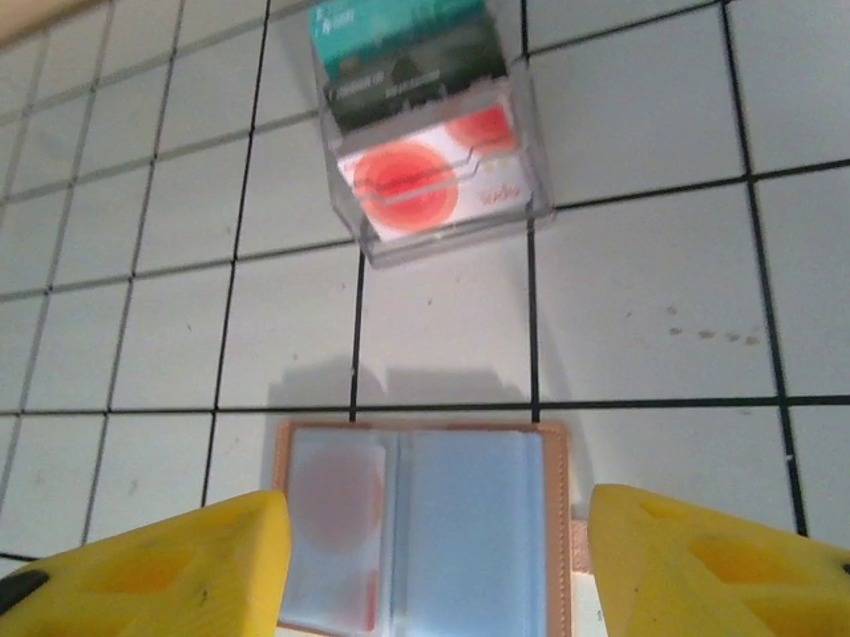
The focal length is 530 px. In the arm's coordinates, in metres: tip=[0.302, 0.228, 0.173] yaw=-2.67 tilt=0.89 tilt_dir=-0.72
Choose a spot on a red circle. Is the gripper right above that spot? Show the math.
Red circle: pixel (336, 512)
Spot straight below the gripper: (586, 511)
Gap right in the picture ≈ -0.121 m
Gap up in the picture ≈ 0.001 m
Picture right, in the arm's axes = (cos(yaw), sin(yaw)) = (cos(-2.67), sin(-2.67)) = (-0.891, -0.454)
Picture up, in the arm's axes = (-sin(yaw), cos(yaw)) = (0.454, -0.891)
Move = gap right × picture right + gap up × picture up = -0.121 × (-0.891, -0.454) + 0.001 × (0.454, -0.891) = (0.108, 0.054) m
New position = tip + move = (0.302, 0.228) + (0.108, 0.054) = (0.410, 0.282) m
Distance to move = √(0.108² + 0.054²) = 0.121 m
Lined up (within 0.02 m)? 0.121 ≥ 0.02, so no
